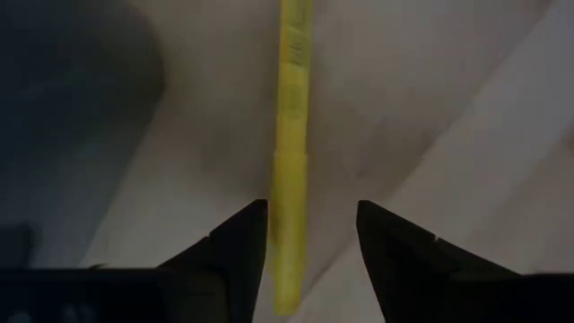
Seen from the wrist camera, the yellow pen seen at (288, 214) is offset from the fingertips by 10 mm to the left.
